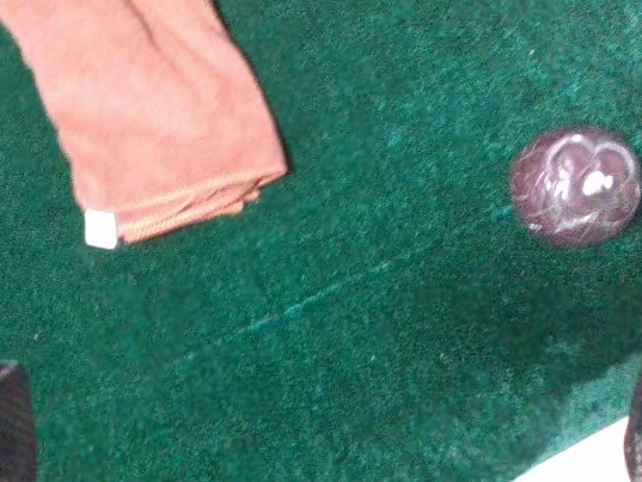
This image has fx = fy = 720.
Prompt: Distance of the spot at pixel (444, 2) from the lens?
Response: Approx. 15.5 inches

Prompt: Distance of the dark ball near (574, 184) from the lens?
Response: Approx. 14.2 inches

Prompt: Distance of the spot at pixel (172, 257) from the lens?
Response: Approx. 15.2 inches

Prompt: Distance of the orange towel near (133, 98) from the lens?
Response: Approx. 14.4 inches

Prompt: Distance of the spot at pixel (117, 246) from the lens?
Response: Approx. 15.3 inches

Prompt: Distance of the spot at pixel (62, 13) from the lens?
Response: Approx. 14.2 inches

